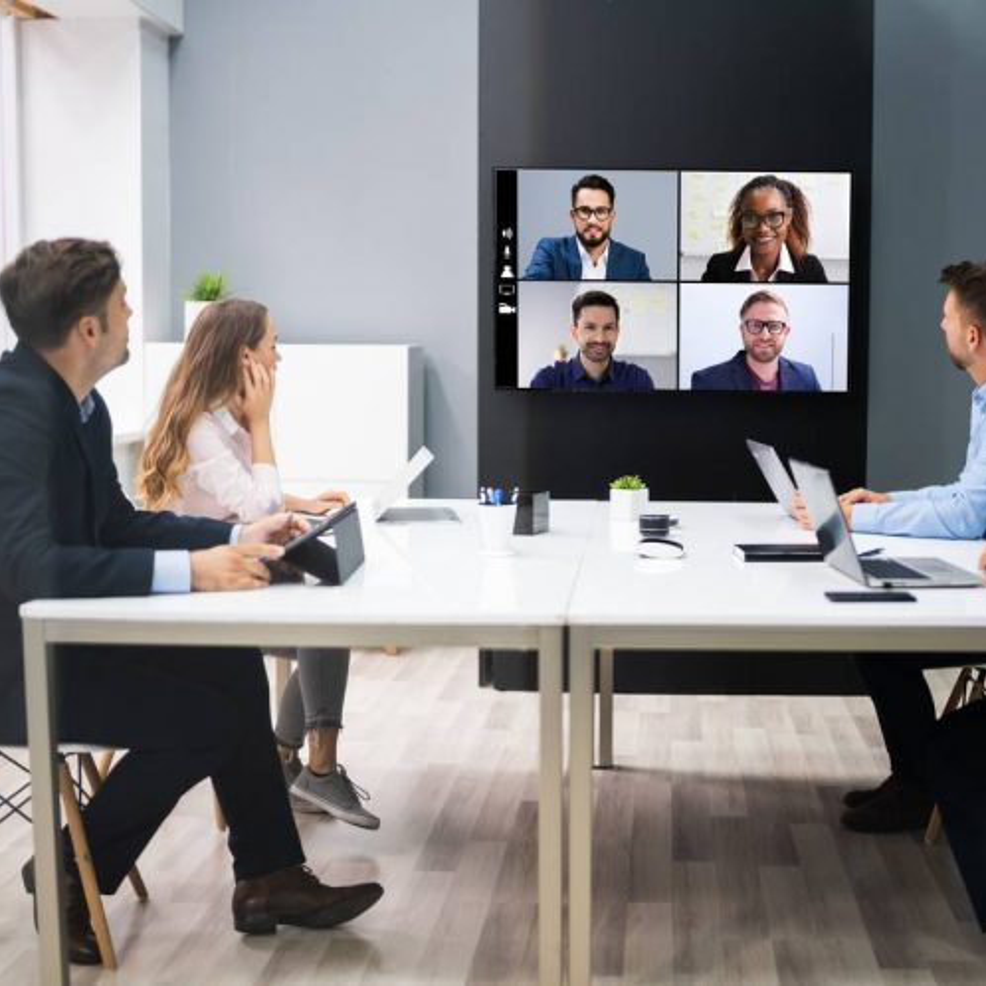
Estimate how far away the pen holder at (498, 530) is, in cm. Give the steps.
Edge pixels: (496, 505), (496, 556)
Real size ≈ 10.9 cm
Size in pixels = 556 - 505 = 51 px
Focal length ≈ 1590 px
Distance from the camera = focal length · real size / size in pixels = 1590 · 10.9 / 51 = 339.8 cm
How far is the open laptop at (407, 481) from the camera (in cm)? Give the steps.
Edge pixels: (370, 513), (453, 513)
Real size ≈ 20.5 cm
Size in pixels = 453 - 370 = 83 px
Distance from the camera = focal length · real size / size in pixels = 1590 · 20.5 / 83 = 392.7 cm
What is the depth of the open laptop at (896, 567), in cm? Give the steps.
Edge pixels: (790, 460), (978, 587)
Real size ≈ 43.7 cm
Size in pixels = √((978 - 790)² + (587 - 460)²) = 227 px
Distance from the camera = focal length · real size / size in pixels = 1590 · 43.7 / 227 = 306.1 cm
